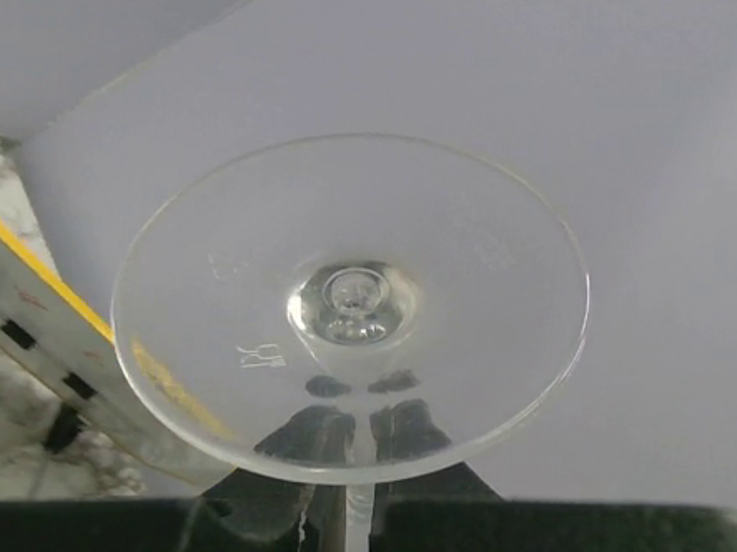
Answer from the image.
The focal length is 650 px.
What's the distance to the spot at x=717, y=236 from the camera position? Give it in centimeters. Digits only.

58.2

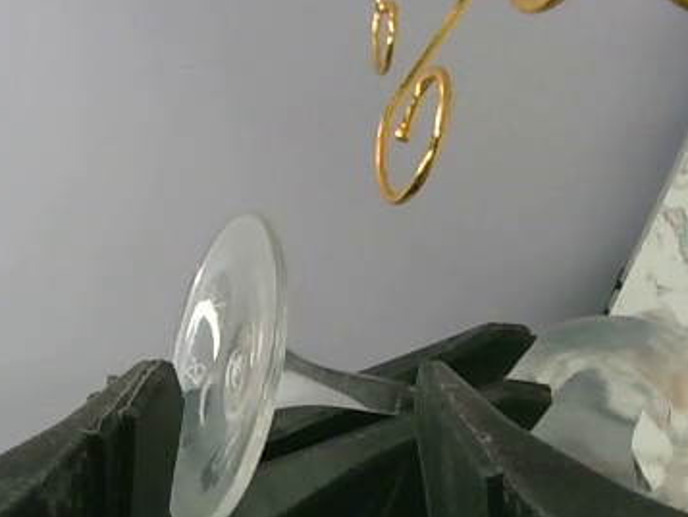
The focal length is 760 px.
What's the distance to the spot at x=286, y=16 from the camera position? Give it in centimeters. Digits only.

56.1

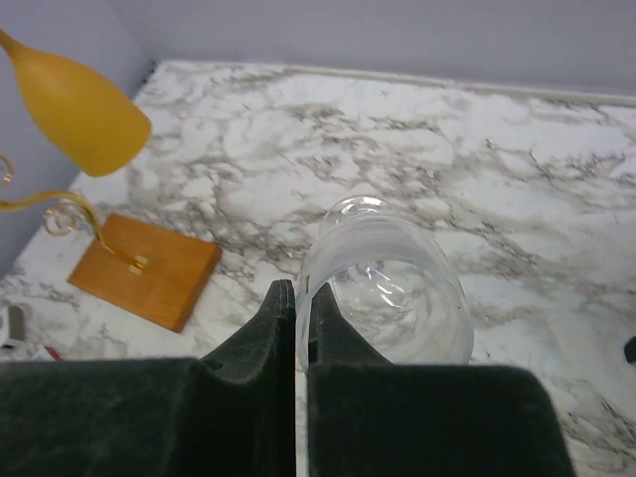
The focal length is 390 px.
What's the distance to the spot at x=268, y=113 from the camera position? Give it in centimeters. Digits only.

62.6

